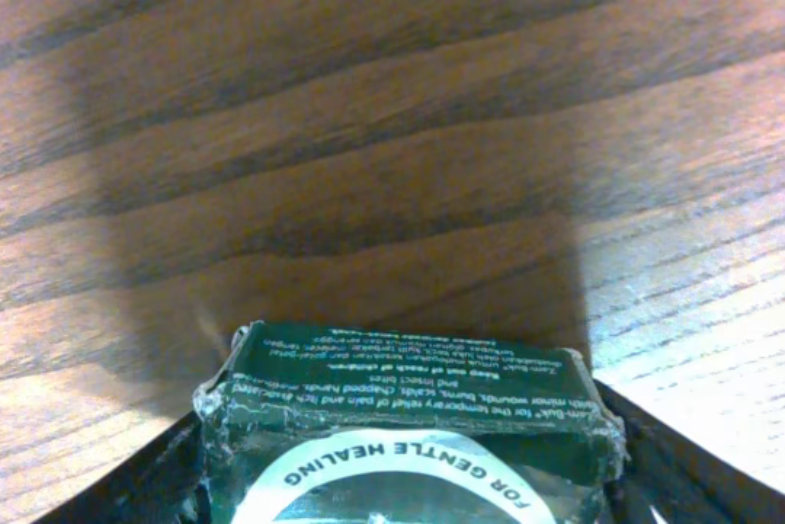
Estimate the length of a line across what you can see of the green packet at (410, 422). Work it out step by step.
Actual size: about 6.4 cm
Edge pixels: (202, 422), (621, 422)
Size in the image = 621 - 202 = 419 px
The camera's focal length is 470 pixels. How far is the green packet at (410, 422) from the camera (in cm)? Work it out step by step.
Distance = focal length * actual size / size in the image = 470 * 6.4 / 419 = 7.2 cm
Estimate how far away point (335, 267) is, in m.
0.086
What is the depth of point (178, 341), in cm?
9.2
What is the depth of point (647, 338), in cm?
9.1
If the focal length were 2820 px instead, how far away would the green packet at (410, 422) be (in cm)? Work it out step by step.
Distance = focal length * actual size / size in the image = 2820 * 6.4 / 419 = 43.1 cm
